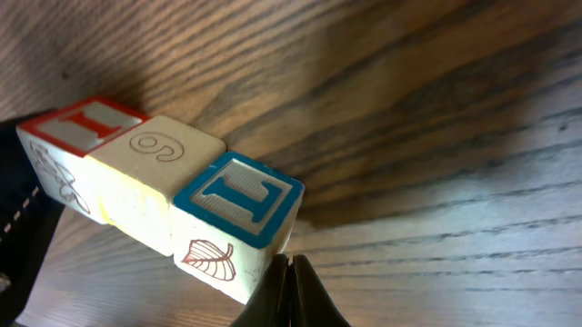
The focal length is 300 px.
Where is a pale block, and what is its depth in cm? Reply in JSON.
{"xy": [233, 209], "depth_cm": 8.3}
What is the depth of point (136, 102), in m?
0.109
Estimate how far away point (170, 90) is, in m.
0.099
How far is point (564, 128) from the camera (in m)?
0.060
